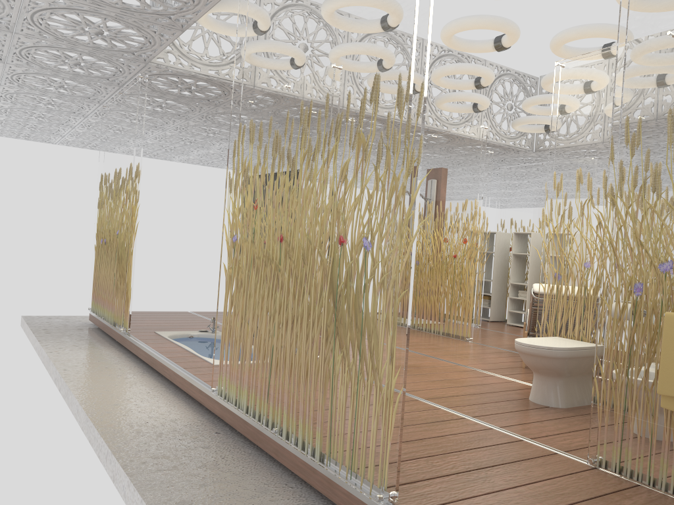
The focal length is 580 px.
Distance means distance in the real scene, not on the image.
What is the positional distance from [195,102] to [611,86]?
17.1 feet

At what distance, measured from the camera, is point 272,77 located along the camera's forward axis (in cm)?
325

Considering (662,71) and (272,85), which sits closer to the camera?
(662,71)

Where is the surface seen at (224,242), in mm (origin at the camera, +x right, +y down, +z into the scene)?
(-710, -65, 3694)

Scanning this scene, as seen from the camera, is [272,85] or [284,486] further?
[272,85]

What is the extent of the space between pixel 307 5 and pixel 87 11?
2744 millimetres

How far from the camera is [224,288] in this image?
3649 mm

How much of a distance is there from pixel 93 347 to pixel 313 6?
4.34 metres

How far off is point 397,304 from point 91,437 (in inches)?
90.4

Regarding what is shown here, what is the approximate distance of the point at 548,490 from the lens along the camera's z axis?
2.52m

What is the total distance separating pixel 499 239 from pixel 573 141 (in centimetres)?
515

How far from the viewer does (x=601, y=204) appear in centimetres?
425

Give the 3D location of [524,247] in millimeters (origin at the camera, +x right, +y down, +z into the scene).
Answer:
(3009, -79, 9347)

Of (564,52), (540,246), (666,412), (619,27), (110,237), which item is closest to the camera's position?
(666,412)

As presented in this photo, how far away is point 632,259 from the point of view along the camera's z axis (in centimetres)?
274

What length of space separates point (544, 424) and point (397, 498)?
65.4 inches

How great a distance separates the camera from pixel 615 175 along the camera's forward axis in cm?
284

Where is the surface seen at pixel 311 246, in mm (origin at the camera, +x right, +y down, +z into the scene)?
(-121, -30, 2778)

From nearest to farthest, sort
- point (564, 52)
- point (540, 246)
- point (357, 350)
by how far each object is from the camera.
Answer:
point (357, 350)
point (564, 52)
point (540, 246)

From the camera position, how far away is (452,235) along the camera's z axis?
7.30m

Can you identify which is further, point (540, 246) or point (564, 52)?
point (540, 246)

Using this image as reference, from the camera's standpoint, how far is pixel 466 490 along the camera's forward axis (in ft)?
8.08

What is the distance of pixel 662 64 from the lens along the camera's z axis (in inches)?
105
